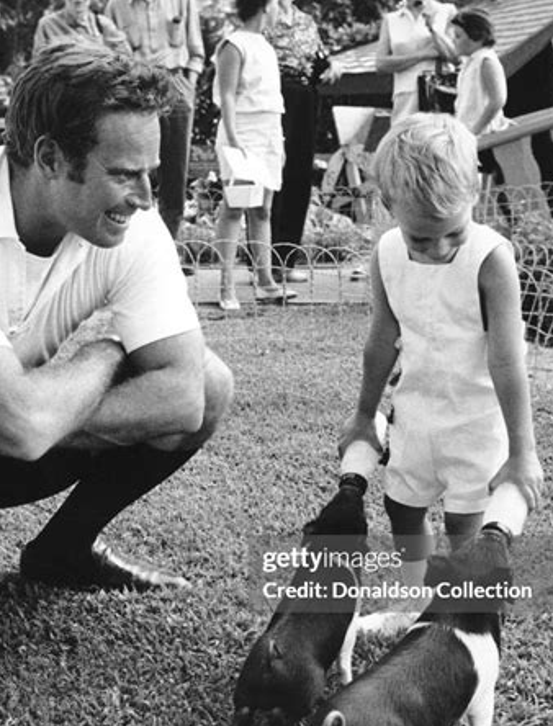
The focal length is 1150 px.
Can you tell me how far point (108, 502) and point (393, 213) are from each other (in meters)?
1.11

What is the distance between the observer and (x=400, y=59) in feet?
26.2

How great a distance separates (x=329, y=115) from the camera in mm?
19936

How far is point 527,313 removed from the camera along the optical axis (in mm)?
6632

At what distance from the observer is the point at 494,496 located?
8.18 ft

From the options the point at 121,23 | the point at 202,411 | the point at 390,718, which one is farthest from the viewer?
the point at 121,23

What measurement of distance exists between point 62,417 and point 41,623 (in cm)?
69

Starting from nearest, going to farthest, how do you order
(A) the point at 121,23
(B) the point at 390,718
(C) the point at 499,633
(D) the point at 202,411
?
(B) the point at 390,718 < (C) the point at 499,633 < (D) the point at 202,411 < (A) the point at 121,23

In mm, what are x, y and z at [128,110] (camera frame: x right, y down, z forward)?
(-319, -545, 2494)

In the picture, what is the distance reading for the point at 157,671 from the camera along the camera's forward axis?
8.96 ft

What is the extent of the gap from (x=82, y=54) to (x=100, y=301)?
1.98 ft

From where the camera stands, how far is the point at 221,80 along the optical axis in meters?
7.00

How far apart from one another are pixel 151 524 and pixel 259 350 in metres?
2.45

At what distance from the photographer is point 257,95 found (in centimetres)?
715

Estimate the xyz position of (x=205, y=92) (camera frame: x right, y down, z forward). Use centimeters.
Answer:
(-114, -432, 1849)

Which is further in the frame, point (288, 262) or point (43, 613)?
point (288, 262)

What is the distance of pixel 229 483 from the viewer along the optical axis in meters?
4.03

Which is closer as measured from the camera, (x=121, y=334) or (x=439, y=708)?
(x=439, y=708)

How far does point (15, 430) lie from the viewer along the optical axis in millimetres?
2505

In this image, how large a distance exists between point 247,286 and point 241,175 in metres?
1.35

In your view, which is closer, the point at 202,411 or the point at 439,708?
the point at 439,708

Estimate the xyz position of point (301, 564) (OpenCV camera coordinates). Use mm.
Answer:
(55, 437, 2469)

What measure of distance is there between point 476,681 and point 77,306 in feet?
4.22
